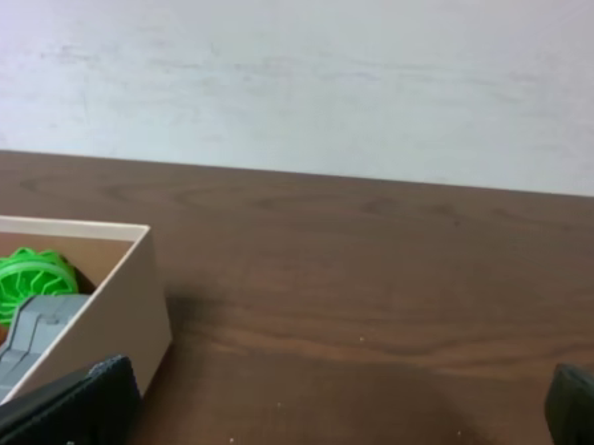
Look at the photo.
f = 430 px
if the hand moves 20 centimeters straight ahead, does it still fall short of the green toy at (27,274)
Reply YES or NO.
NO

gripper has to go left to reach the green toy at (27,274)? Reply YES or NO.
YES

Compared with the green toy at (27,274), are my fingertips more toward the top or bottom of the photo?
bottom

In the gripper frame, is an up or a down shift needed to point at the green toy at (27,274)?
down

